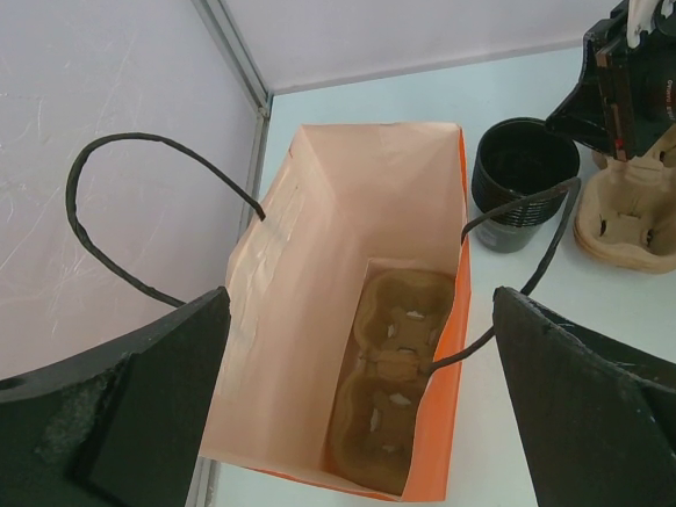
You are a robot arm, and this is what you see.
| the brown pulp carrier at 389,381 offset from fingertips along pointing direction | 9.9 cm |
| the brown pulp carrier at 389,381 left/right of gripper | Right |
